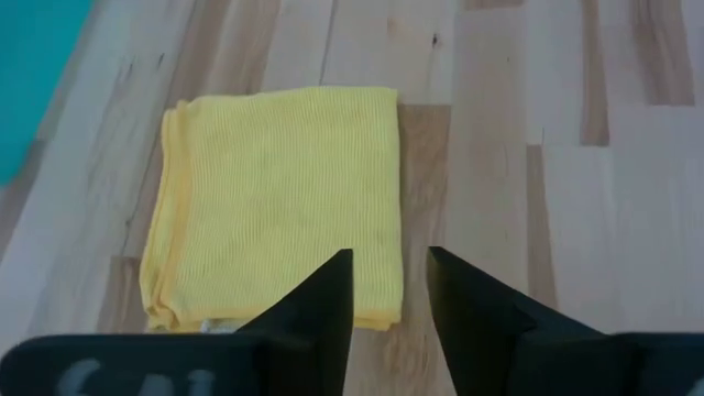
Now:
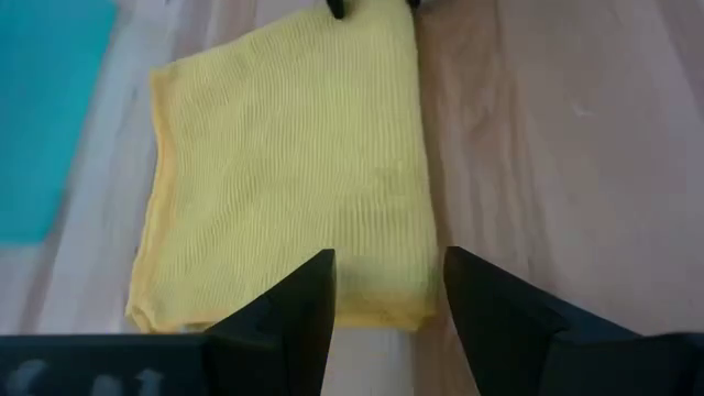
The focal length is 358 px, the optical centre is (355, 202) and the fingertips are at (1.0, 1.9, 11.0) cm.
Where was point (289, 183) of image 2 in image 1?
[299, 219]
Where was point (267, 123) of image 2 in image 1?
[281, 169]
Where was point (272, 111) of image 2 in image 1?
[285, 160]
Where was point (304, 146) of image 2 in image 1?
[312, 193]
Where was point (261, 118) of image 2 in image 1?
[275, 163]
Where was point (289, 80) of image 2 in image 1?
[300, 139]
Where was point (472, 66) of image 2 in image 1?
[424, 166]
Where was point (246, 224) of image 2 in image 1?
[261, 246]
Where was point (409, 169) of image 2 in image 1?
[390, 223]
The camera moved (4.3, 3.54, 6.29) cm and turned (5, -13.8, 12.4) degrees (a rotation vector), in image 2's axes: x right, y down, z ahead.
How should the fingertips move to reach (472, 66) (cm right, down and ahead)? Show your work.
Same point in image 1: (424, 166)
Lens distortion: small
Without the rotation = (424, 166) rotated by (-5, 13.8, -12.4) degrees = (511, 171)
Disparity in y = 171 - 66 = 105 px
Pixels from centre = 171 - 202 = -31 px
Depth = (focal length * move down - pixels from centre * move ahead) / disparity = (358 * 3.54 - (-31) * 6.29) / 105 = (1267.32 - (-194.99)) / 105 = 1462.31 / 105 = 13.9 cm
Right of the camera = (x - centre x) * depth / focal length = (472 - 355) * 13.9 / 358 = 4.5 cm
Down from the camera = (y - centre y) * depth / focal length = (66 - 202) * 13.9 / 358 = -5.3 cm
From the fingertips = (right, down, depth) - fingertips = (4.5, -5.3, 13.9) - (1.0, 1.9, 11.0) = (3.5, -7.2, 2.9) cm
Between the fingers? no
